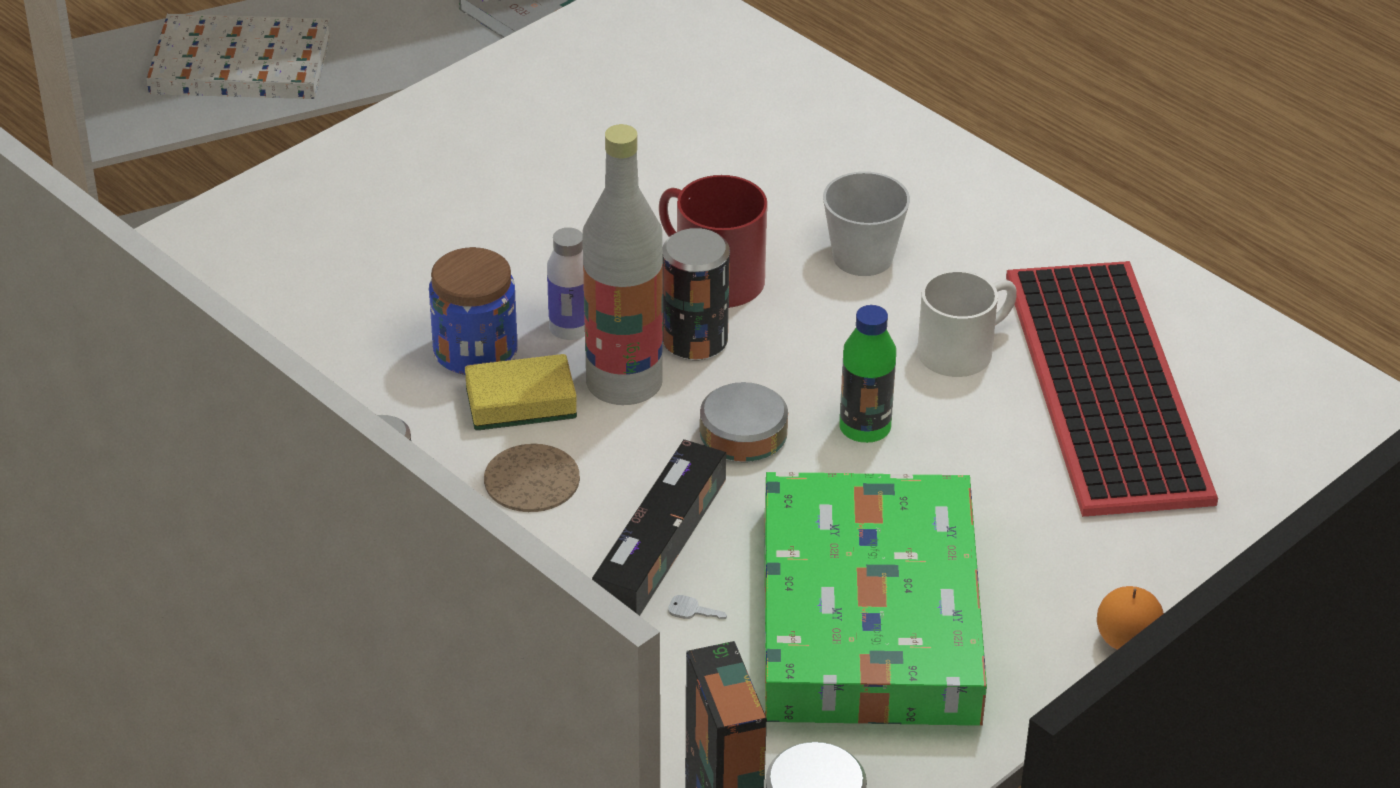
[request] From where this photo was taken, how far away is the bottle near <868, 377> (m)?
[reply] 2.7 metres.
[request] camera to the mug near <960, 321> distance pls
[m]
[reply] 2.8 metres.
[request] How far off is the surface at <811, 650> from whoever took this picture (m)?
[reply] 2.5 metres.
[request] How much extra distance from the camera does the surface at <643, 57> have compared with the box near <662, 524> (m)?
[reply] 0.6 metres.
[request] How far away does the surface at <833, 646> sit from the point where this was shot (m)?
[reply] 2.5 metres.
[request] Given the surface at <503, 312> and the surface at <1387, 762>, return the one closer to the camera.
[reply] The surface at <1387, 762>.
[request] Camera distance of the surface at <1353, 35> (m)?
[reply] 4.5 metres.
